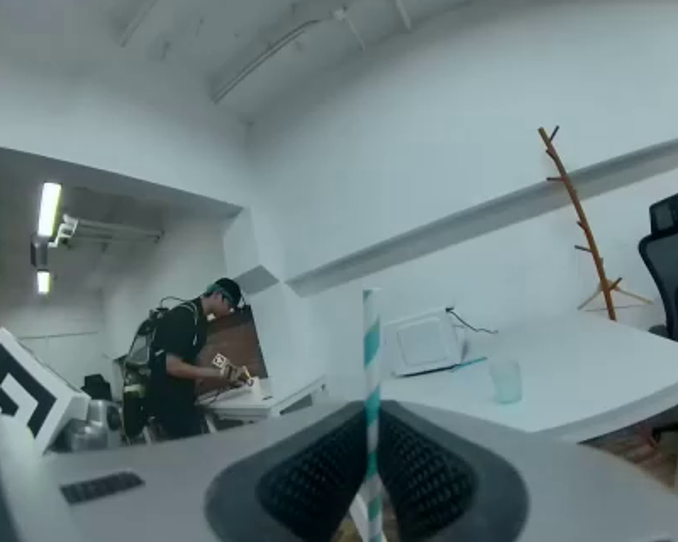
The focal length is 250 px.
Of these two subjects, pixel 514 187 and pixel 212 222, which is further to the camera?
pixel 212 222

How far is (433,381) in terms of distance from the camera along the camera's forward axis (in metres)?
0.87

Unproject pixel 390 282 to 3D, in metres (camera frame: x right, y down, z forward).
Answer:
(0.352, 0.075, 1.717)

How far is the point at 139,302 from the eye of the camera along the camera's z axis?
3757 mm

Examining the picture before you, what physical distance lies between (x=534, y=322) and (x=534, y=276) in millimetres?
285

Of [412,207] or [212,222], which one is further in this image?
[212,222]

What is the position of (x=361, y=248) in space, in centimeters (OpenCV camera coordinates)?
(14.9, -15.1, 167.4)

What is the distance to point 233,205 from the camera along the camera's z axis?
199.6cm

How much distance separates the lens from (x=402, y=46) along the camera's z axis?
159.8 centimetres

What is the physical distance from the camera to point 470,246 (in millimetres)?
1454

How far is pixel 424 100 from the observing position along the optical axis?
1493 mm

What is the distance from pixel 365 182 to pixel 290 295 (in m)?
1.02

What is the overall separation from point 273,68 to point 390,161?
1414 mm

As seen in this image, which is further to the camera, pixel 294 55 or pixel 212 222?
pixel 212 222

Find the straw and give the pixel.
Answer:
(370,429)

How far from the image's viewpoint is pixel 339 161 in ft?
5.91

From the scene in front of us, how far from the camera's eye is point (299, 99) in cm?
208.3

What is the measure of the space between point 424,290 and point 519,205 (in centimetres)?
80.5
